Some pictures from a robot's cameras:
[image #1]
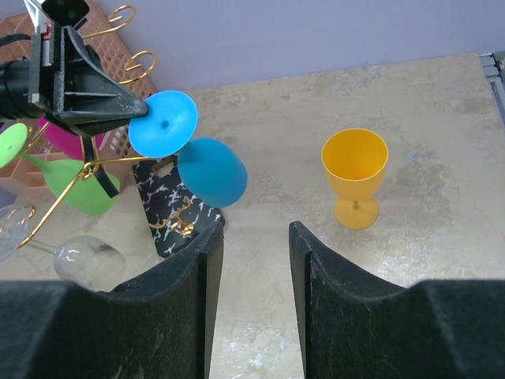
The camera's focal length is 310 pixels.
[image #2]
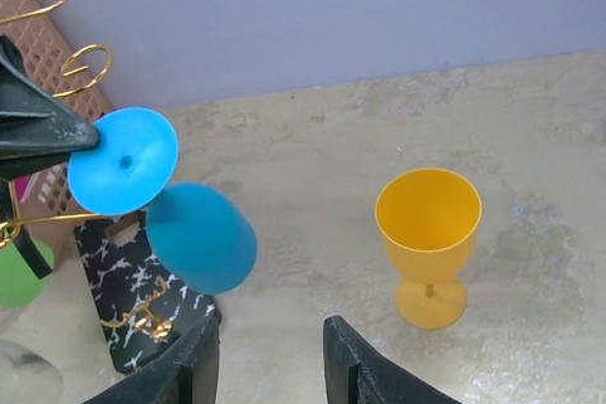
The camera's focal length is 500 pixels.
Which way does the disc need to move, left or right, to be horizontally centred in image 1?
right
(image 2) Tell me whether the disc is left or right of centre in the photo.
left
